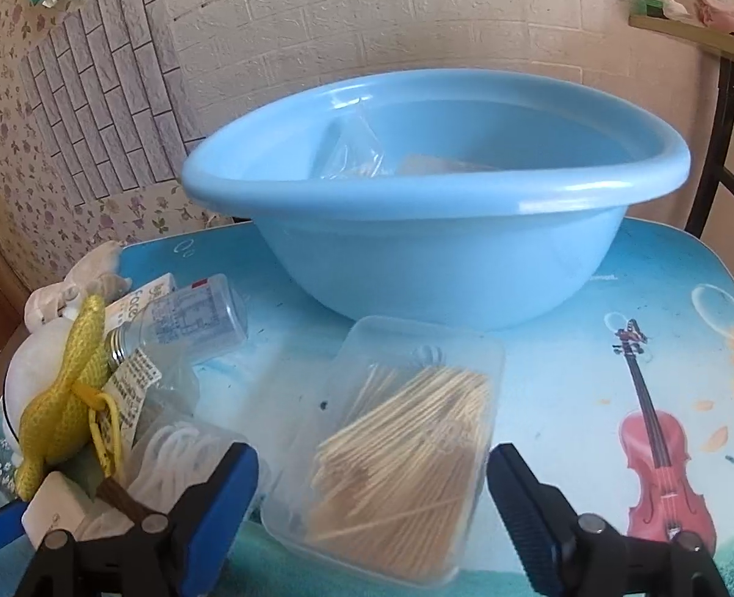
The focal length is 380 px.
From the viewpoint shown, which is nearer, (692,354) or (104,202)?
(692,354)

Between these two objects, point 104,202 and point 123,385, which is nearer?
point 123,385

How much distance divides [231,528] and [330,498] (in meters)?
0.040

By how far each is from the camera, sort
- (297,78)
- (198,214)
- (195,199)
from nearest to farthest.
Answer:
(195,199) → (297,78) → (198,214)

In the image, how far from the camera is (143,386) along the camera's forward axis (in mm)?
130

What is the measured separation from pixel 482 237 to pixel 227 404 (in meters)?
0.133

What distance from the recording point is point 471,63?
0.559m

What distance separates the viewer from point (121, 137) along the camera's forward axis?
0.779 m

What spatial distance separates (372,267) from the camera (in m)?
0.131

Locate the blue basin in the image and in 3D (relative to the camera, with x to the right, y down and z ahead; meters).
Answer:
(438, 210), at (0.016, -0.020, 0.083)

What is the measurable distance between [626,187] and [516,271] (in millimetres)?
53

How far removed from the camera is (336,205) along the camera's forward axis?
89 mm

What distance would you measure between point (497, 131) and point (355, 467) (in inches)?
9.99

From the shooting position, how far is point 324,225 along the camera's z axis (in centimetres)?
11.1

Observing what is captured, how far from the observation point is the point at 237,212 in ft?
0.345

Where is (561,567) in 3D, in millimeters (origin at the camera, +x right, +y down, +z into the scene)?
(41, 54, 55)

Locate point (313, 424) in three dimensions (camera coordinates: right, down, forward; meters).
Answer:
(-0.022, 0.052, 0.148)

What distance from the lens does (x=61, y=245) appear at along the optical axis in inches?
44.41
